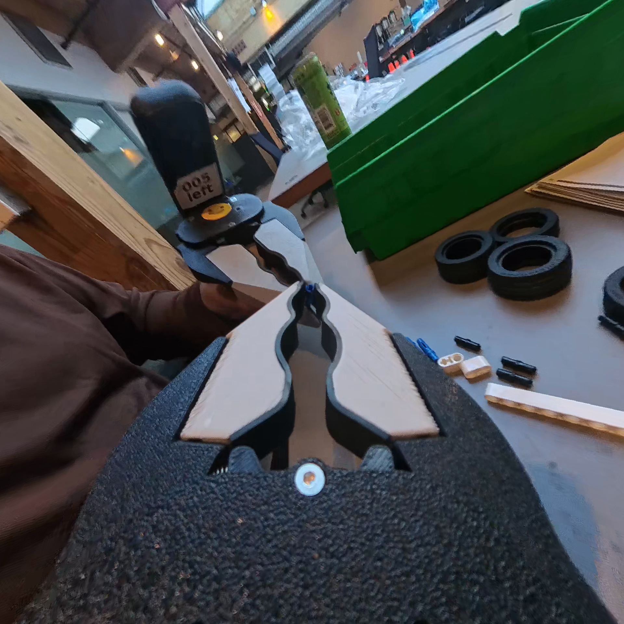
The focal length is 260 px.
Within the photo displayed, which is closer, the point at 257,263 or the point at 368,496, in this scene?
the point at 368,496

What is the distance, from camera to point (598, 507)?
10.2 cm

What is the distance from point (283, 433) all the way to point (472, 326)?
0.167 m

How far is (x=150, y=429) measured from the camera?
64 mm

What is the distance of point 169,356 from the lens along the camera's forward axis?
39.3 cm

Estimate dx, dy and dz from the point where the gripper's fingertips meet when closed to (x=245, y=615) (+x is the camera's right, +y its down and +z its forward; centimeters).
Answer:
(-0.9, 5.7, -11.6)

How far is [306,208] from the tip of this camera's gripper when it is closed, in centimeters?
51.7

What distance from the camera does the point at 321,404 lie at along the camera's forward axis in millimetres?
213

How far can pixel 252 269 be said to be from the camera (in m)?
0.176

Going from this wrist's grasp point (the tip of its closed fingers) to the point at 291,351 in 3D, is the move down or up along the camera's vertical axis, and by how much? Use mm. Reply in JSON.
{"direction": "down", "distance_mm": 30}

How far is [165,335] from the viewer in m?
0.359

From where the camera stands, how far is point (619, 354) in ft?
0.425

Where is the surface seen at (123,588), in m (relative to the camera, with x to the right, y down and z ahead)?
(-0.028, 0.041, 0.039)

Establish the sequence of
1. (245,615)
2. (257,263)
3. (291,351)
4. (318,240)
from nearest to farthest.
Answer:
(245,615)
(291,351)
(257,263)
(318,240)

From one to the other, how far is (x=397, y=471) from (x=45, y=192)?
2.710 ft

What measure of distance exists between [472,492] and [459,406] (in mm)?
22

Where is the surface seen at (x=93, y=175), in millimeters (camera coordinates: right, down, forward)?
(-562, -351, 673)

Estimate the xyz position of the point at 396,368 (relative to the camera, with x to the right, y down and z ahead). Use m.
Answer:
(0.027, 0.018, 0.083)

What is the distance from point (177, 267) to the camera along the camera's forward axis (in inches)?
30.41

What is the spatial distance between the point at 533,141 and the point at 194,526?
33.7 centimetres

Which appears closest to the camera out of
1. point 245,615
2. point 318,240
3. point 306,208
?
point 245,615

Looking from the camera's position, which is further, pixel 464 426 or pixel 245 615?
pixel 464 426

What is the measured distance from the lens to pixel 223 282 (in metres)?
0.173

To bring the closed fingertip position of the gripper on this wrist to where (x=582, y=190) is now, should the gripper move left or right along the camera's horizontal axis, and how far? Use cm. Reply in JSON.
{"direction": "right", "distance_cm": 20.4}

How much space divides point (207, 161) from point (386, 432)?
0.223m

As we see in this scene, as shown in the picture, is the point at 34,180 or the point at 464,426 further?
the point at 34,180

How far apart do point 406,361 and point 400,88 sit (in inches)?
33.46
